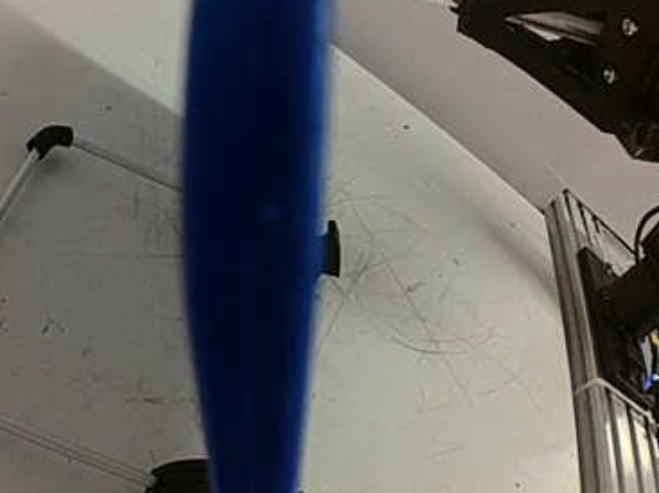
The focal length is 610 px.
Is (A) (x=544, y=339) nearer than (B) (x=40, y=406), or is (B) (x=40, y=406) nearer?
(B) (x=40, y=406)

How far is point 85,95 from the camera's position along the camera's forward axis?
12.82 inches

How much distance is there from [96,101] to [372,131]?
257 mm

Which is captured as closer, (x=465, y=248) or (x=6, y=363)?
(x=6, y=363)

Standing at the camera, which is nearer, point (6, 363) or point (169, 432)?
point (6, 363)

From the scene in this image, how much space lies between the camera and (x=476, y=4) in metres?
0.202

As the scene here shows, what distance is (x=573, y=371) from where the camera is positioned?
0.466 metres

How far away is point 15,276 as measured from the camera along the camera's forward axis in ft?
0.742

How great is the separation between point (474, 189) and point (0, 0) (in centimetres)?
44.0

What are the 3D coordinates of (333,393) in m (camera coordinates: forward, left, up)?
(0.293, -0.002, -0.072)

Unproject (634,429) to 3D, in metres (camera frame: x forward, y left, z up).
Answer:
(0.439, -0.248, -0.147)

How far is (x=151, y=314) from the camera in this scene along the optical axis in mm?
259

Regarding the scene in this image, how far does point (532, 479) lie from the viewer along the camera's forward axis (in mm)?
342

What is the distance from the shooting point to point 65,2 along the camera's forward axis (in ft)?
1.237

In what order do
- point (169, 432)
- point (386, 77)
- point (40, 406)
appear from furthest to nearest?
point (386, 77), point (169, 432), point (40, 406)

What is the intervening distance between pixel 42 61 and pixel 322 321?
22.2 centimetres

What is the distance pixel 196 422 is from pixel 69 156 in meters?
0.150

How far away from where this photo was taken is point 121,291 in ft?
0.841

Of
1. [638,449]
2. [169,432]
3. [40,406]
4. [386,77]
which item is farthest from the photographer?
[386,77]

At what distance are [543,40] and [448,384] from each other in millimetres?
210

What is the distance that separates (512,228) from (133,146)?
0.379 meters

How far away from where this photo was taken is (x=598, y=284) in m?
0.563

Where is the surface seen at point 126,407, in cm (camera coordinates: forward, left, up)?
(22.1, 7.7, -6.3)
